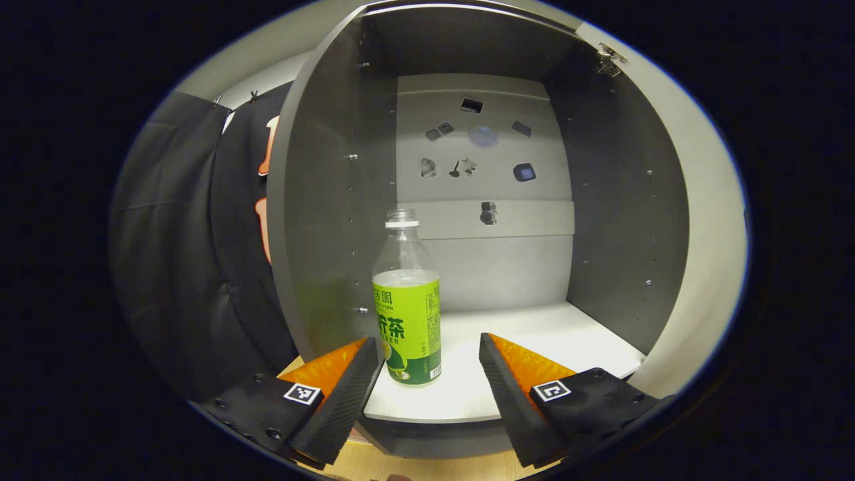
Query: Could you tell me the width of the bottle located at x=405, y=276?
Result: 5.6 cm.
